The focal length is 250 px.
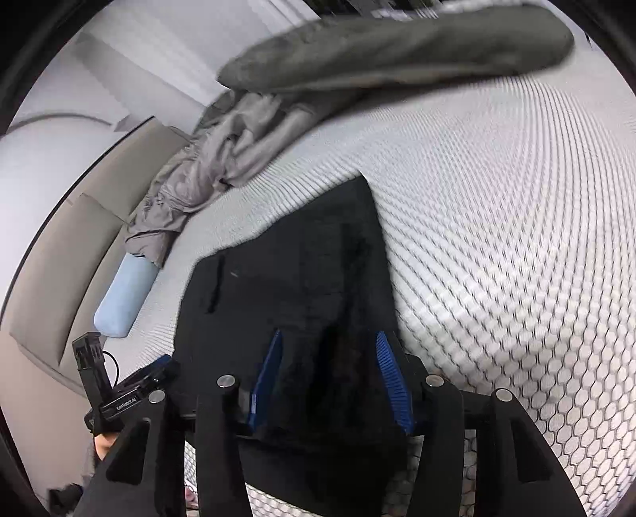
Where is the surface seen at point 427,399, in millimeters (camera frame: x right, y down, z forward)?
(33, 41, 65)

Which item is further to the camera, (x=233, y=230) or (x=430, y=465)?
(x=233, y=230)

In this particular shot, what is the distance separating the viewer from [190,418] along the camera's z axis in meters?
0.057

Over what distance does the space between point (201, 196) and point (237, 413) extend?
77.6 cm

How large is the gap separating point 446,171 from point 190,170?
0.758 m

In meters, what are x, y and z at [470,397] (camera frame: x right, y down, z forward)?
(0.049, 0.044, 0.064)

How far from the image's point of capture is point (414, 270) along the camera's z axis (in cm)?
18.1

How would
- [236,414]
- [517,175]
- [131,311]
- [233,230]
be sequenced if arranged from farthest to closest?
[131,311] → [233,230] → [517,175] → [236,414]

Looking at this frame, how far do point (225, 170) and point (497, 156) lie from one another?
64.2cm

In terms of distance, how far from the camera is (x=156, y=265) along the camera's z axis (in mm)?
708

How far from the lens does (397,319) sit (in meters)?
0.168

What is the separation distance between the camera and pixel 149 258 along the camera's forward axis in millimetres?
710

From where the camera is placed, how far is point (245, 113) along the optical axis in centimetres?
51.9

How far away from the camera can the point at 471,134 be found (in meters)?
0.217

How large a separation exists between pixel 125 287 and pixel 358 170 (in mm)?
861

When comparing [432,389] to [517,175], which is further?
[517,175]

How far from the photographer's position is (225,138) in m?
0.561

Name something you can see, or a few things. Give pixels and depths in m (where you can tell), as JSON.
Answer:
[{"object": "light blue pillow", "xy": [125, 296], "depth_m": 0.648}, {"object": "beige headboard", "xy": [67, 255]}]
